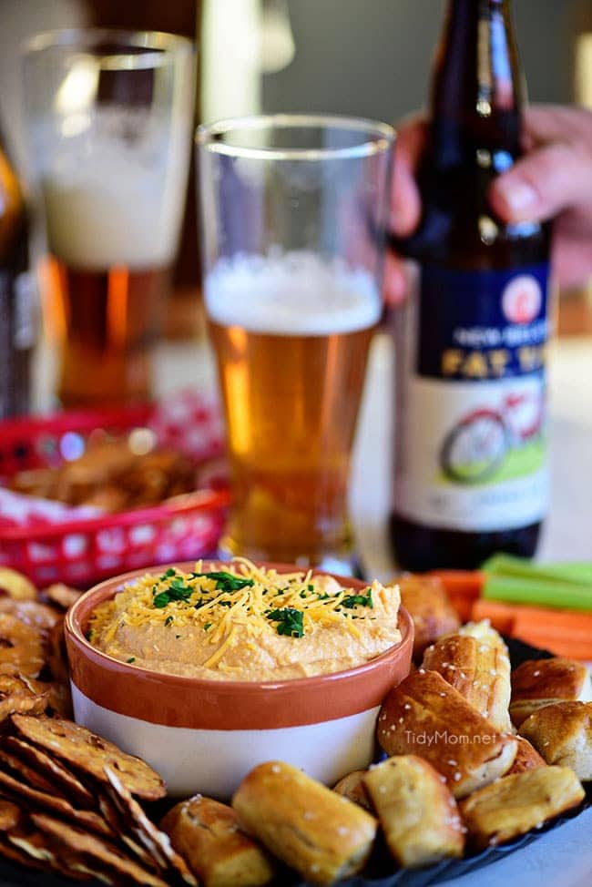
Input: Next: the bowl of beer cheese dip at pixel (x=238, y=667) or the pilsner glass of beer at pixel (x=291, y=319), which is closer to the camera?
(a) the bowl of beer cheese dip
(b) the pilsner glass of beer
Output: (a) the bowl of beer cheese dip
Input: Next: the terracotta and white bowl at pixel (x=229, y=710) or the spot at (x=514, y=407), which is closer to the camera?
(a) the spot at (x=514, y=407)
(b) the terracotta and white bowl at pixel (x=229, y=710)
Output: (b) the terracotta and white bowl at pixel (x=229, y=710)
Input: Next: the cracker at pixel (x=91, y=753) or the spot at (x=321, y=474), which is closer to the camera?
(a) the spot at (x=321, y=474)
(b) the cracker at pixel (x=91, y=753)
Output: (b) the cracker at pixel (x=91, y=753)
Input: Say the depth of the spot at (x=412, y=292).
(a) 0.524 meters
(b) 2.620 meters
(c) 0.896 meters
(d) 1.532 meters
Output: (c) 0.896 meters
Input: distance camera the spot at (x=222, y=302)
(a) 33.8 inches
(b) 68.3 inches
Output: (a) 33.8 inches
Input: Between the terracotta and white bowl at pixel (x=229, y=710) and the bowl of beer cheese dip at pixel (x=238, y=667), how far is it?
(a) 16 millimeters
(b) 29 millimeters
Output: (a) 16 millimeters
